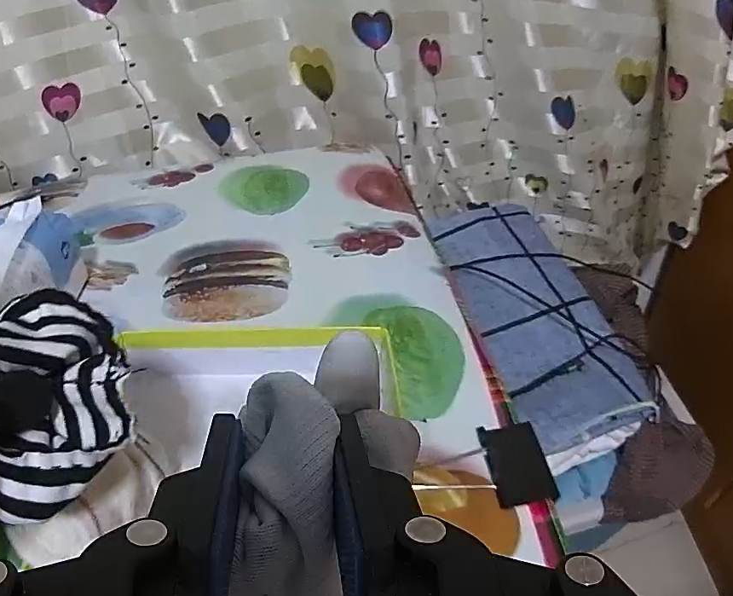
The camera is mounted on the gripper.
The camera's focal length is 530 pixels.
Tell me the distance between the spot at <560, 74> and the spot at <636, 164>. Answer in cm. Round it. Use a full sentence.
The segment joining the spot at <560, 74> and the spot at <636, 164> has a length of 24 centimeters.
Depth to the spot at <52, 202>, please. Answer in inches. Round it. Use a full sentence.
The range from the camera to the spot at <52, 202> is 19 inches.
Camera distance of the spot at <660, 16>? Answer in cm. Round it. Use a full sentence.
The camera sees the spot at <660, 16> at a depth of 60 centimeters.
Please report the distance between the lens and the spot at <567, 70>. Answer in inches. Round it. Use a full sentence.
The spot at <567, 70> appears at a camera distance of 25 inches.
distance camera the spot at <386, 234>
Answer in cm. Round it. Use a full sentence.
The estimated depth of the spot at <386, 234> from the camera is 41 centimeters.
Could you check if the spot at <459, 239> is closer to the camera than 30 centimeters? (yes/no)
no
